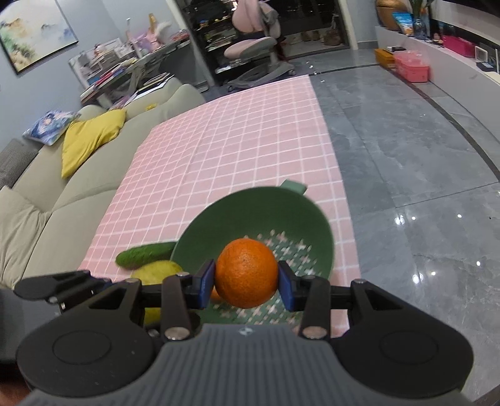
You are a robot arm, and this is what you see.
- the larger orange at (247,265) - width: 3.5 cm
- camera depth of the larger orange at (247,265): 12.0 cm
